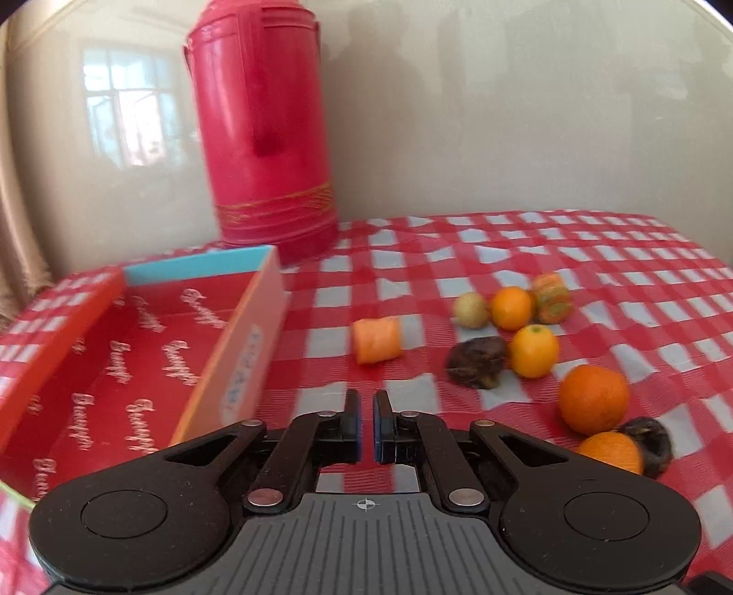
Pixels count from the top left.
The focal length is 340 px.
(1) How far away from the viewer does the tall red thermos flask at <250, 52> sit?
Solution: 220 millimetres
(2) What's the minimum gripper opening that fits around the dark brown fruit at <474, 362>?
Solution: 34 millimetres
